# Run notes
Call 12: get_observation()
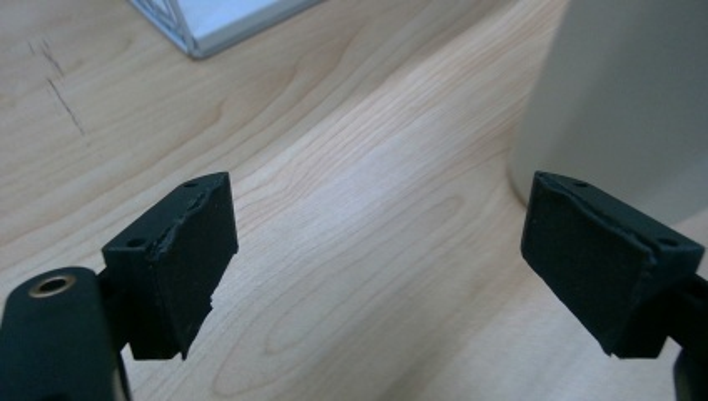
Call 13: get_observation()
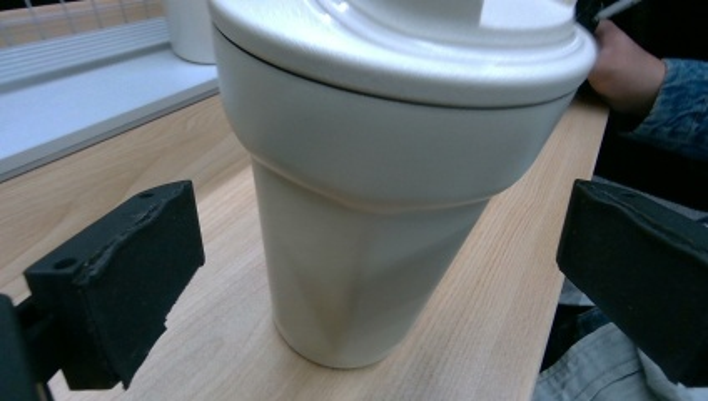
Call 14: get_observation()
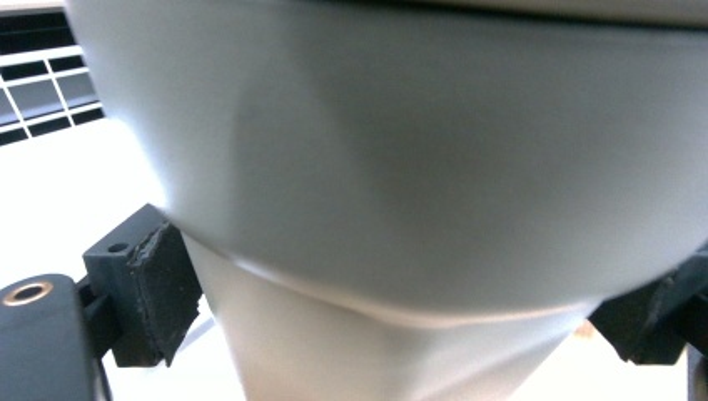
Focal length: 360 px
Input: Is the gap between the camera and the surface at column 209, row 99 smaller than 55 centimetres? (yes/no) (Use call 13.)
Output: yes
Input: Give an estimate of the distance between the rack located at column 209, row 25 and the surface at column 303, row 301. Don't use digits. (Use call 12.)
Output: eighteen centimetres
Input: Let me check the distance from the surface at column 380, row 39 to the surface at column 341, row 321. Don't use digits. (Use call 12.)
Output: eighteen centimetres
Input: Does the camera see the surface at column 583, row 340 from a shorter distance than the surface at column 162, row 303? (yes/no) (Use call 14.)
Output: no
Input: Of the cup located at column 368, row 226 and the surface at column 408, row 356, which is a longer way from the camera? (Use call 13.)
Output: the surface at column 408, row 356
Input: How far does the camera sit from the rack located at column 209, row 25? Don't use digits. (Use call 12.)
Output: twenty-two centimetres
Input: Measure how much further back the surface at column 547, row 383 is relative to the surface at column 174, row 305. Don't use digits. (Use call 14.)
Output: twenty-five centimetres
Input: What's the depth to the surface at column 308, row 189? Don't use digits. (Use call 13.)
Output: nine centimetres
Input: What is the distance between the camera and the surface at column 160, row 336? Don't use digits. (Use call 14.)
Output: seven centimetres
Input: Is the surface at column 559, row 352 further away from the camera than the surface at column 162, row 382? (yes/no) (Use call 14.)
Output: yes
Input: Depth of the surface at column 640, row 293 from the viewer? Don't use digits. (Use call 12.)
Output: six centimetres
